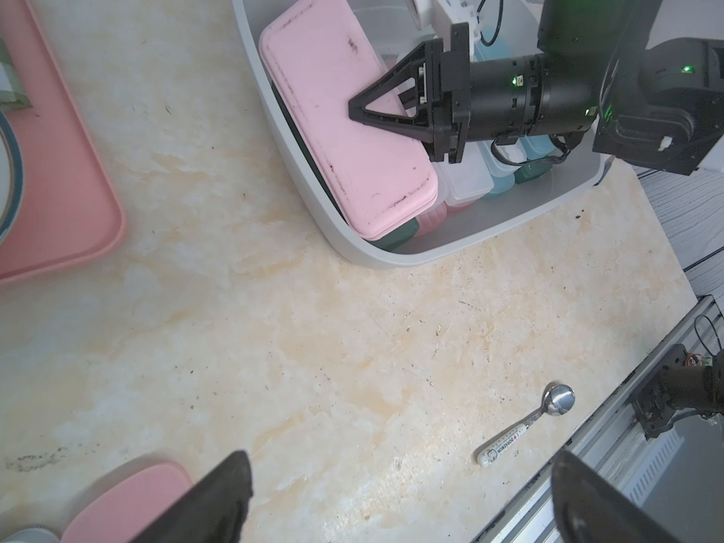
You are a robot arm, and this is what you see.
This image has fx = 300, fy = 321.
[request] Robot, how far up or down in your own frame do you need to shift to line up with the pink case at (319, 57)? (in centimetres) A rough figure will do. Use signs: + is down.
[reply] -13
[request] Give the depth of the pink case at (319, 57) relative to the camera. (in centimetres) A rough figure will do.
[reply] 26
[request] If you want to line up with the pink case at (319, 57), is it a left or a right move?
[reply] left
